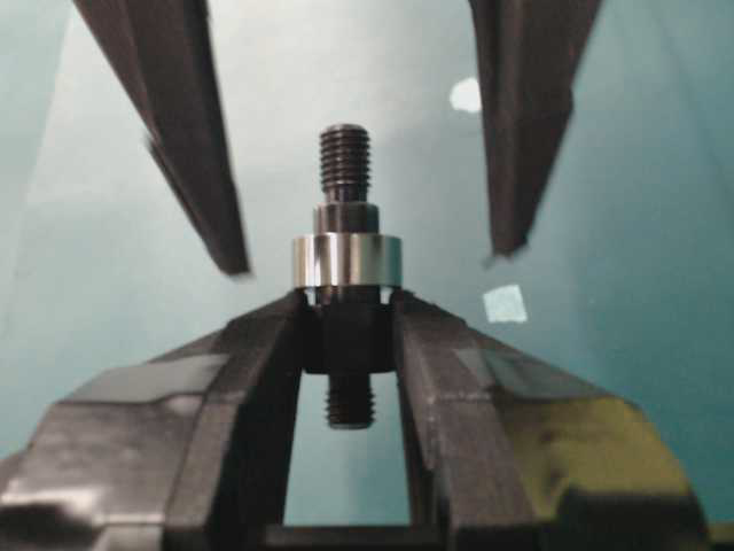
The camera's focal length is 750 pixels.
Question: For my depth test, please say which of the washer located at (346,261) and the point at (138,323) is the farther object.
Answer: It's the point at (138,323).

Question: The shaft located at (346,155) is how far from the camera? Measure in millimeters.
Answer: 160 millimeters or so.

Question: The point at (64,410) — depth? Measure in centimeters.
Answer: The point at (64,410) sits about 7.8 centimeters away.

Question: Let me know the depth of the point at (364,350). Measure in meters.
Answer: Depth: 0.156 meters.

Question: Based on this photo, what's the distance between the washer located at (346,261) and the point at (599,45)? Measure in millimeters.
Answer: The distance is about 155 millimeters.

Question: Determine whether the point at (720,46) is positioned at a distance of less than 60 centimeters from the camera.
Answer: Yes

